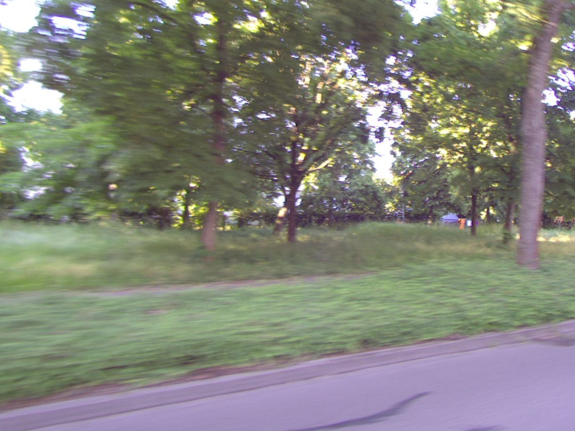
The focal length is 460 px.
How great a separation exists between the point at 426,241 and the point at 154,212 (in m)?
22.9

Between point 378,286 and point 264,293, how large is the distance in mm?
1627

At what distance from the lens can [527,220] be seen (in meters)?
8.44

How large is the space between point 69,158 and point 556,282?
31.6 feet

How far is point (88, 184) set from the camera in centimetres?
1063

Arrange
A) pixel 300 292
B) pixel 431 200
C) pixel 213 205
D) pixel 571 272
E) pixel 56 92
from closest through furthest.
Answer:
pixel 300 292
pixel 571 272
pixel 56 92
pixel 213 205
pixel 431 200

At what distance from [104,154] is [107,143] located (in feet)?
1.42

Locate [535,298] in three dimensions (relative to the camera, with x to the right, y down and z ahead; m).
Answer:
(3.82, 1.24, 6.66)

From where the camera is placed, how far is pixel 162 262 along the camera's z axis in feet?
35.5

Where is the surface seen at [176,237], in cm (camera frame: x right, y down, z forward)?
(-369, 72, 1614)

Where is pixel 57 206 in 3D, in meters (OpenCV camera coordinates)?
(-4.78, -0.17, 10.39)

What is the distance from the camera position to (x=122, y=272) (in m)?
9.99

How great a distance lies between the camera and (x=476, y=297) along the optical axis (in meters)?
6.59

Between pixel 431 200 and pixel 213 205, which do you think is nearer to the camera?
pixel 213 205

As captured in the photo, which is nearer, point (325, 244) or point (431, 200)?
point (325, 244)

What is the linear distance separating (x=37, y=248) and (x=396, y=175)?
32706mm

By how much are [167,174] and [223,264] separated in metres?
2.62

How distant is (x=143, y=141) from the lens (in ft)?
30.8

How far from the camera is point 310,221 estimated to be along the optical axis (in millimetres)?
37644

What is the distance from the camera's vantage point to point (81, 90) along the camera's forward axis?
8981 millimetres

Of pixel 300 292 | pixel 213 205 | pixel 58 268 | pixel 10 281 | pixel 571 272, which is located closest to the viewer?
pixel 300 292

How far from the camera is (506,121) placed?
56.5 feet

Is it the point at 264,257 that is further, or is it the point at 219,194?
the point at 264,257
